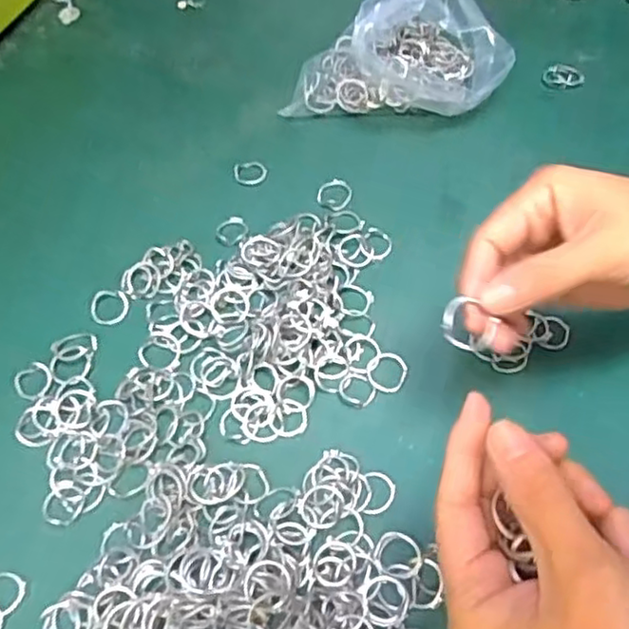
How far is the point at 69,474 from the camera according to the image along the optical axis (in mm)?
350

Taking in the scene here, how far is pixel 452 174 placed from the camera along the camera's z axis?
1.401 ft

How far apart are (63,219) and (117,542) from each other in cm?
21.7

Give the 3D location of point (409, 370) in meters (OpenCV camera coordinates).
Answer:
(0.055, 0.031, 0.357)

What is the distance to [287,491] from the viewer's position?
0.329 meters

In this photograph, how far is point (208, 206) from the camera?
44.2cm

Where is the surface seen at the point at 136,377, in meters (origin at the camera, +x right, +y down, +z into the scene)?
(-0.089, 0.034, 0.374)

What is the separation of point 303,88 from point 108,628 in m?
0.349

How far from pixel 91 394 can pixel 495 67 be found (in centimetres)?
32.7

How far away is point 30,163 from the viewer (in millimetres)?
485

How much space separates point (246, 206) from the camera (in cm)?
43.3

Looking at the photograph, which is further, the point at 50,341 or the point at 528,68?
the point at 528,68

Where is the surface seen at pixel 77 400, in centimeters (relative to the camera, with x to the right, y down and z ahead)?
(-11.7, 4.5, 36.9)

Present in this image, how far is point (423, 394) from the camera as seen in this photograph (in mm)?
351

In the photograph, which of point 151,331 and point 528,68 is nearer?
point 151,331

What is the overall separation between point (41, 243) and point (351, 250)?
190 mm

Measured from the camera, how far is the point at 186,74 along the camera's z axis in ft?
1.679

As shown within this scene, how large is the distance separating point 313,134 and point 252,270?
0.126m

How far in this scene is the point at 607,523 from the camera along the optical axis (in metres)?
0.201

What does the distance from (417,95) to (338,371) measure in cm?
20.6
